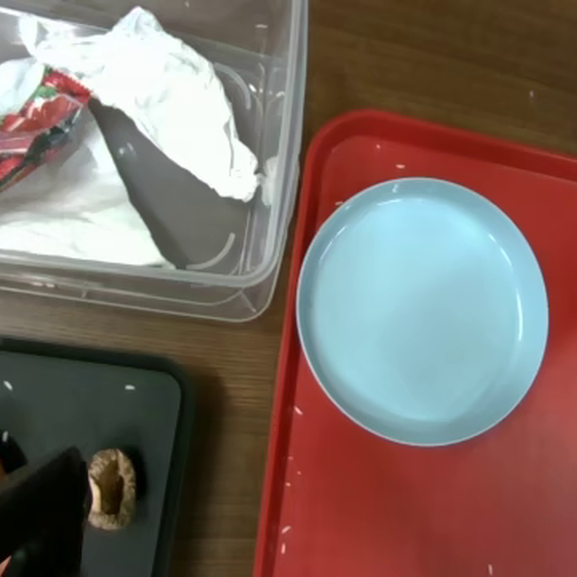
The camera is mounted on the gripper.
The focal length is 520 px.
How far must the end effector move forward until its tips are level with the light blue plate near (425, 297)? Use m.

0.265m

Is the light blue plate right of the gripper or left of it?

Right

